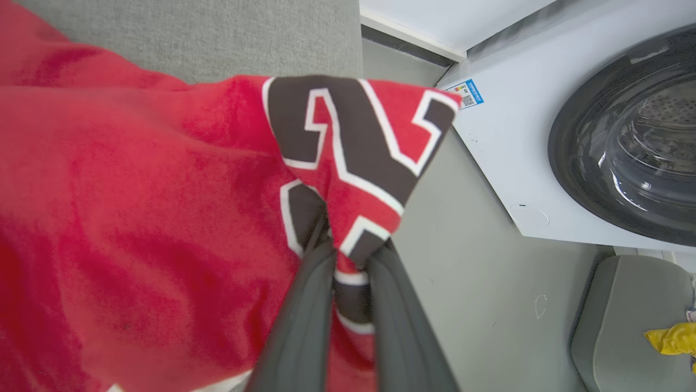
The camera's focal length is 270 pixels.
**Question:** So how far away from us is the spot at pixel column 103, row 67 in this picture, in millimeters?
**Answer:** 110 millimeters

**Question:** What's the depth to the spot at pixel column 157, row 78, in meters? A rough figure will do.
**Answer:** 0.13 meters

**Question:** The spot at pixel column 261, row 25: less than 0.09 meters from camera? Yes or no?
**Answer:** no

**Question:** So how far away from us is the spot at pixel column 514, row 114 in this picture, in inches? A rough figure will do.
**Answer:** 22 inches

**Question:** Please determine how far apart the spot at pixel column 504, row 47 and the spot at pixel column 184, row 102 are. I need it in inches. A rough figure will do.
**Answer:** 25 inches

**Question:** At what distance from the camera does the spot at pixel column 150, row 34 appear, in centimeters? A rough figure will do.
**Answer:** 13 centimeters

